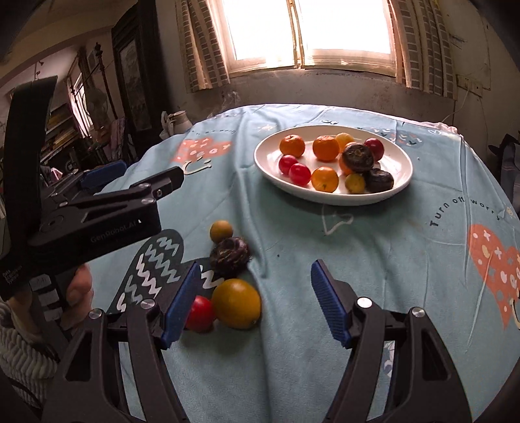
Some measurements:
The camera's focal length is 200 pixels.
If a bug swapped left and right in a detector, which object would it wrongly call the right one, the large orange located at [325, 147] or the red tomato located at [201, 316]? the red tomato
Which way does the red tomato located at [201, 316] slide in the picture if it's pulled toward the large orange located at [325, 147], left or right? right
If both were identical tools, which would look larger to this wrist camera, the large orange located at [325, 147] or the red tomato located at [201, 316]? the red tomato
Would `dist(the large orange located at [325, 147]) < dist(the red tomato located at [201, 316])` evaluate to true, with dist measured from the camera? no
